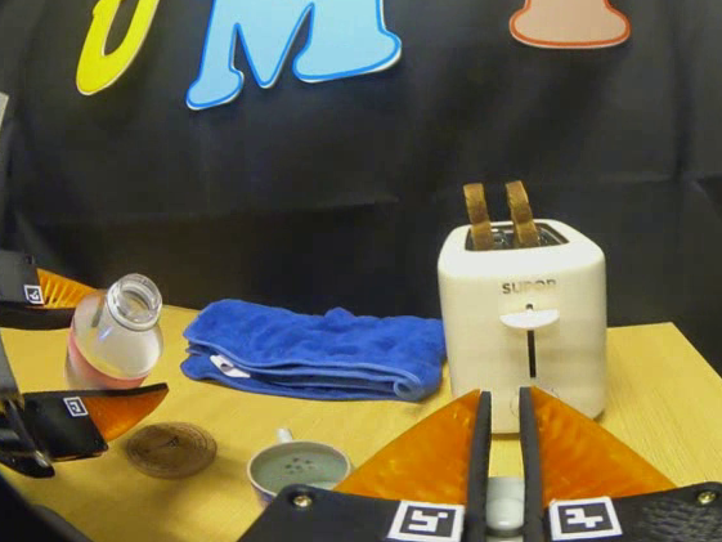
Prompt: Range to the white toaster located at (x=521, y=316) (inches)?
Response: 10 in

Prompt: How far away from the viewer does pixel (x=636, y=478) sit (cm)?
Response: 7 cm

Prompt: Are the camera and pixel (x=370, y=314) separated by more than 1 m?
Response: no

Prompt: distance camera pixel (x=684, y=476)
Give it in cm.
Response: 18 cm

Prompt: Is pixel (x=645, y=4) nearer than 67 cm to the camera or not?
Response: yes

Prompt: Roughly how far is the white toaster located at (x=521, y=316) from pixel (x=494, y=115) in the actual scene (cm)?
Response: 31 cm

